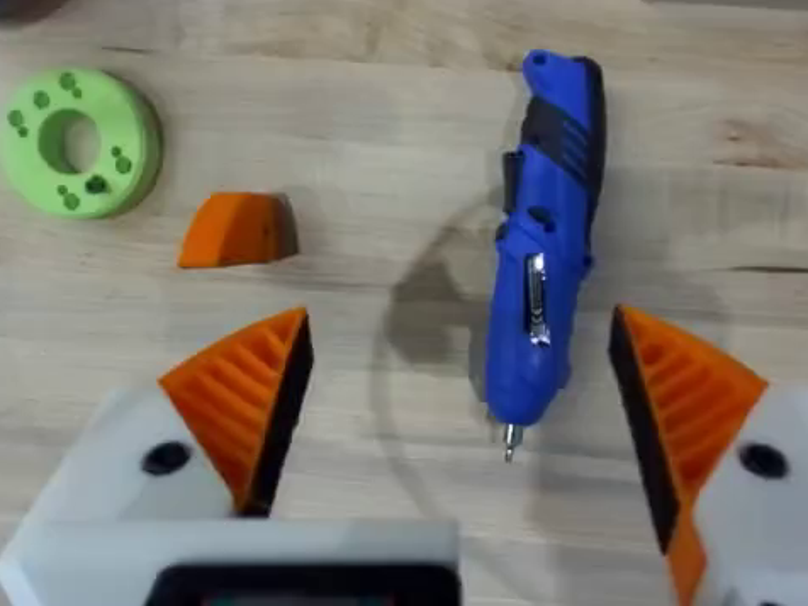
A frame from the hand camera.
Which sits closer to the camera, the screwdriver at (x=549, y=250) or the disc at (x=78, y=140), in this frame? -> The screwdriver sits closer.
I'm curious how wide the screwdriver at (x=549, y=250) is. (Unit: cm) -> 5.3 centimetres, roughly.
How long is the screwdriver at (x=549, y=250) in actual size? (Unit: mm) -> Somewhere around 197 millimetres.
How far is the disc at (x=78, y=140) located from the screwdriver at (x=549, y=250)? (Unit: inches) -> Roughly 11.4 inches in a straight line.
